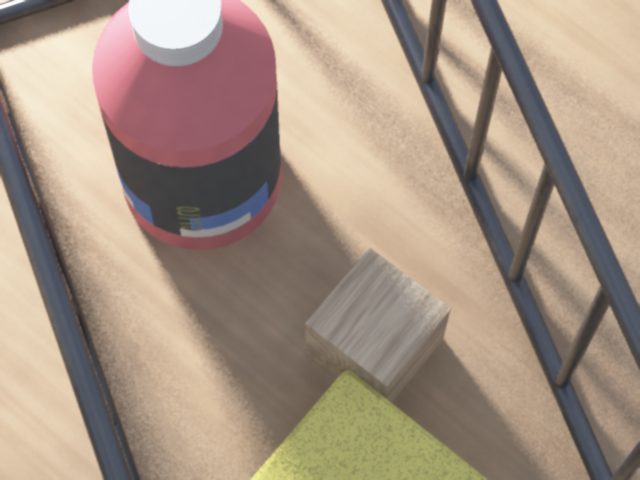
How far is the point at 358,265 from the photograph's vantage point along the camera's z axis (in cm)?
64.3

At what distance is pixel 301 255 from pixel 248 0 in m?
0.116

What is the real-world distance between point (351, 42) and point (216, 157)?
136 millimetres

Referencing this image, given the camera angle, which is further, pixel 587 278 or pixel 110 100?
pixel 587 278

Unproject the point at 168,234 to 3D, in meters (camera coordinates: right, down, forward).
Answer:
(-0.059, -0.002, 0.675)

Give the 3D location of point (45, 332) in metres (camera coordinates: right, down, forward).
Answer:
(-0.107, 0.036, 0.673)

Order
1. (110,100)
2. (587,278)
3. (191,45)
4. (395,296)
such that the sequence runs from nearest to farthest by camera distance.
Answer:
(191,45), (110,100), (395,296), (587,278)

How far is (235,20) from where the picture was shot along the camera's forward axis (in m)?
0.590

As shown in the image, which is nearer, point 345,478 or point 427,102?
point 345,478

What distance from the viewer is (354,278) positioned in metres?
0.641

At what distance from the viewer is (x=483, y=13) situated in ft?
1.886

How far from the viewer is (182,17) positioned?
56.1cm

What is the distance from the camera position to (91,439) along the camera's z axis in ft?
1.722

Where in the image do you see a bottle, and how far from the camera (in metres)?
(191, 117), 0.584 metres

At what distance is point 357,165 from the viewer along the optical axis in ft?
2.291

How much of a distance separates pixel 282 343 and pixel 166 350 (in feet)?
0.149

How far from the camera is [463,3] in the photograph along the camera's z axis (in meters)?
0.724

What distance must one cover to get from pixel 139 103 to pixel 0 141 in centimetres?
5.3
